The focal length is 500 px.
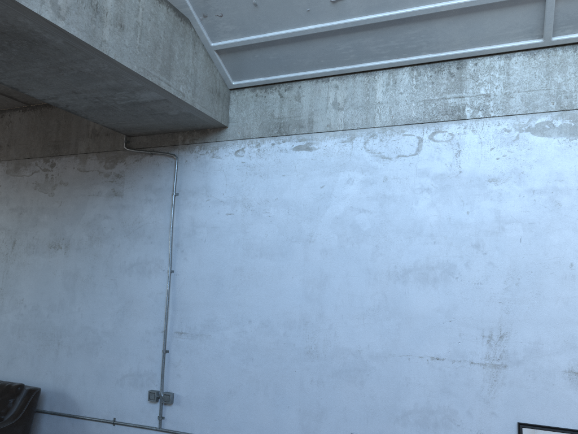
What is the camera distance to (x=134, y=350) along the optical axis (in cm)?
453

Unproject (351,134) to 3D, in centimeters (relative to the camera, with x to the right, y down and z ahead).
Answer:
(50, -66, 400)

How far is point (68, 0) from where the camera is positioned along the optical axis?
2807mm

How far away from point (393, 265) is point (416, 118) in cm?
113

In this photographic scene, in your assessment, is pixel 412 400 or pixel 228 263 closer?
pixel 412 400

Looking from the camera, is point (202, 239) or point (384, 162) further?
point (202, 239)

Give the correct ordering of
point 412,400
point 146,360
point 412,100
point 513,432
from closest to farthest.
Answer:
point 513,432, point 412,400, point 412,100, point 146,360

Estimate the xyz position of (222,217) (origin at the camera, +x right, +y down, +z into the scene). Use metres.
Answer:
(-0.58, 0.01, 4.36)

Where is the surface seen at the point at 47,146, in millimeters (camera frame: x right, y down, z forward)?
(-2563, -745, 5304)

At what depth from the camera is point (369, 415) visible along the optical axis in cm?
366

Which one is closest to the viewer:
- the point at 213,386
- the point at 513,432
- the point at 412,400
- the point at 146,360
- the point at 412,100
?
the point at 513,432

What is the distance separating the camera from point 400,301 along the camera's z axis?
145 inches

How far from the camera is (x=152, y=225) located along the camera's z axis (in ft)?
15.2

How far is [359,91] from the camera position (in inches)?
158

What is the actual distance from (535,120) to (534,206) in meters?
0.61

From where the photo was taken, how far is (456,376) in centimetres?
347

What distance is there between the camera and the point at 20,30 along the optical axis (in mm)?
2810

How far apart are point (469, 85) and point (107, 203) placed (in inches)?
135

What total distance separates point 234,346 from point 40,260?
239 cm

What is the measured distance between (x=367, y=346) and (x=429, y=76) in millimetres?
2094

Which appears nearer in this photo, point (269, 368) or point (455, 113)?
point (455, 113)

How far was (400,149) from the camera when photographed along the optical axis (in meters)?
3.84

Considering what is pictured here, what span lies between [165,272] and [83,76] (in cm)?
185
